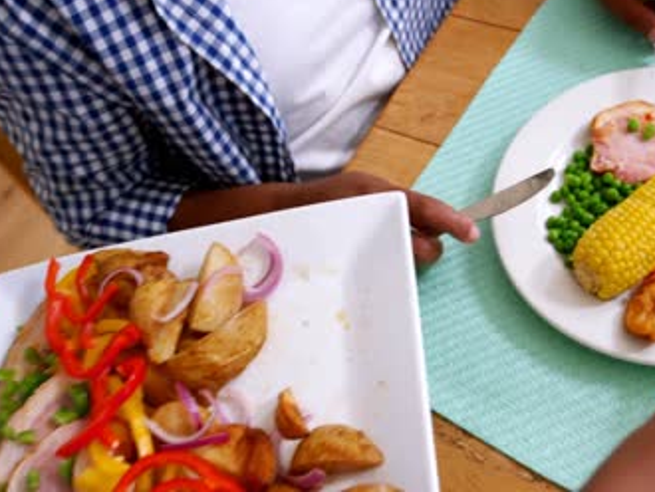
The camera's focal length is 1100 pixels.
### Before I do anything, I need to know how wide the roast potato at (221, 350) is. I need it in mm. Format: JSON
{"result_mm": 32}

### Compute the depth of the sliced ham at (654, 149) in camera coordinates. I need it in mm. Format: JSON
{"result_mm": 864}

